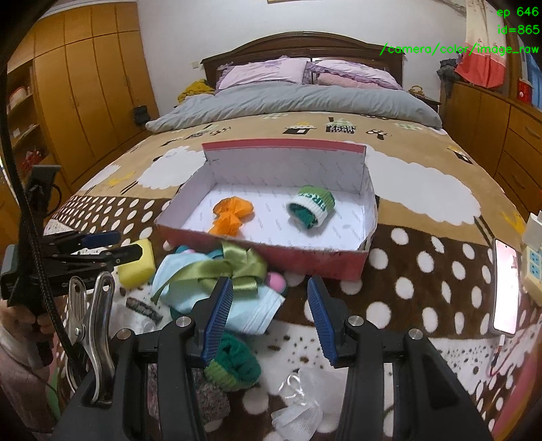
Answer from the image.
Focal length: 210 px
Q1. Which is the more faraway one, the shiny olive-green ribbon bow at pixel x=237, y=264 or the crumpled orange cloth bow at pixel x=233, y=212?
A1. crumpled orange cloth bow

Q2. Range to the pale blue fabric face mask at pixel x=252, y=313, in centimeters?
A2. 15.8

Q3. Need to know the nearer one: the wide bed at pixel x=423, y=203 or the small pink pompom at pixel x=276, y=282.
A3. small pink pompom

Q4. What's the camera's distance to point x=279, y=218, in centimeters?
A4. 30.0

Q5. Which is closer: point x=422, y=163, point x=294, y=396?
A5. point x=294, y=396

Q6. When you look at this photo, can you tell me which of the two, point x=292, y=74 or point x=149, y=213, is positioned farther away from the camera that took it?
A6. point x=292, y=74

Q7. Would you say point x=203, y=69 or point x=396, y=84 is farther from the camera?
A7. point x=203, y=69

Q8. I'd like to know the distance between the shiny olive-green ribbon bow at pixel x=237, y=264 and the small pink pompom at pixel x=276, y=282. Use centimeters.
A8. 4.7

